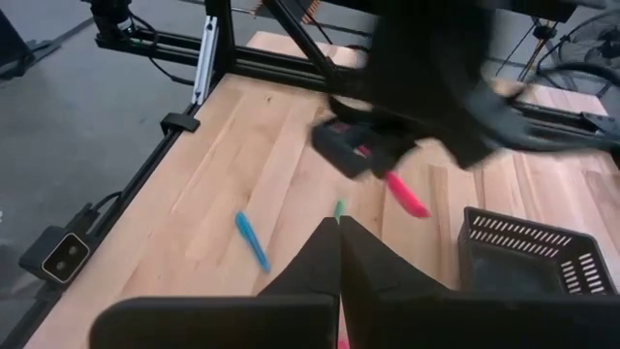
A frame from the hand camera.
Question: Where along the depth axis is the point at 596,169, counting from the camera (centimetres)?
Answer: 52.8 cm

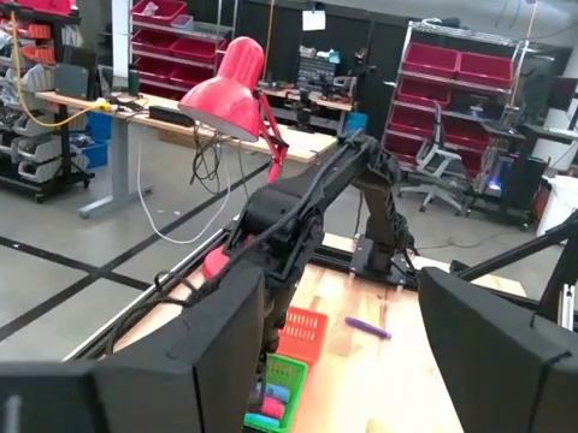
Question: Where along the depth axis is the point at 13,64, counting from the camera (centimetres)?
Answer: 253.5 cm

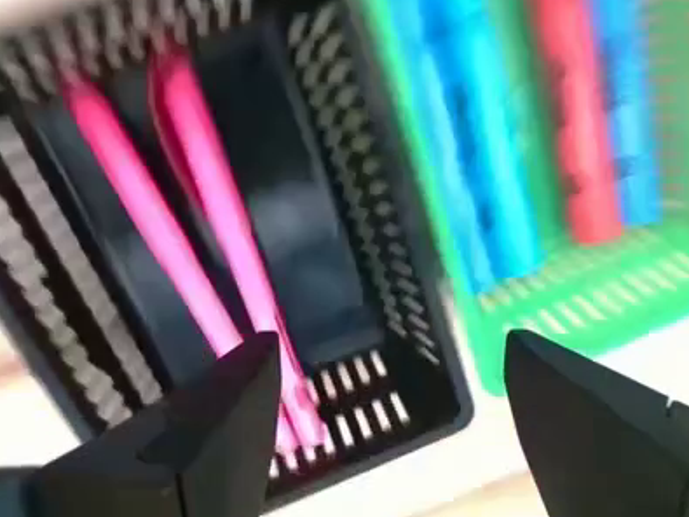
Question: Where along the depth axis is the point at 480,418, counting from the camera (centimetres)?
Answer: 25.6 cm

